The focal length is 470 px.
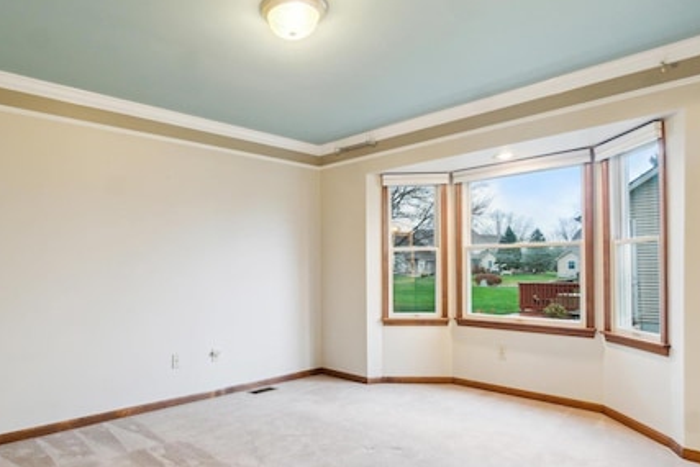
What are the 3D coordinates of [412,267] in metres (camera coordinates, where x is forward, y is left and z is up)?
(5.34, -0.65, -0.40)

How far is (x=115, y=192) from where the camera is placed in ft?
12.3

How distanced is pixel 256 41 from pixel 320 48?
0.42 m

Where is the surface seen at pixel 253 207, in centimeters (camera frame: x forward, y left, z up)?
(491, 104, 27)

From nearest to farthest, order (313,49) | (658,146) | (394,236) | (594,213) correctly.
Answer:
(313,49), (658,146), (594,213), (394,236)

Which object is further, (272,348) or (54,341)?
(272,348)

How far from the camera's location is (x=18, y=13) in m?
2.46

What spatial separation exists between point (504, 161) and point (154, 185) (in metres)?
3.33

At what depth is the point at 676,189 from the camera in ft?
11.7

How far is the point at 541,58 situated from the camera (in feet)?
11.7

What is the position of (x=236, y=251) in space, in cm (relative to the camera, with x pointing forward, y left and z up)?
(470, 117, -19)

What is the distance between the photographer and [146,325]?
3.89 metres

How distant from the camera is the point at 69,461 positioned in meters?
2.75

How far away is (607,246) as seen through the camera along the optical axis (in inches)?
173

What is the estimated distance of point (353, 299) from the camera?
524 centimetres

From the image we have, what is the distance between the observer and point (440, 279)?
526 centimetres

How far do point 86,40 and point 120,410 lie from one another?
2.82m

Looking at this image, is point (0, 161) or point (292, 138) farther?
point (292, 138)

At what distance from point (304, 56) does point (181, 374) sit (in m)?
2.91

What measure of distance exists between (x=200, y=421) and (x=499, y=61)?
3505mm

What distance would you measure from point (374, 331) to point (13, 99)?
3.90 meters

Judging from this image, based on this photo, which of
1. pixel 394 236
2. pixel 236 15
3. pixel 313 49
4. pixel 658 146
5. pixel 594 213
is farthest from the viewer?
pixel 394 236
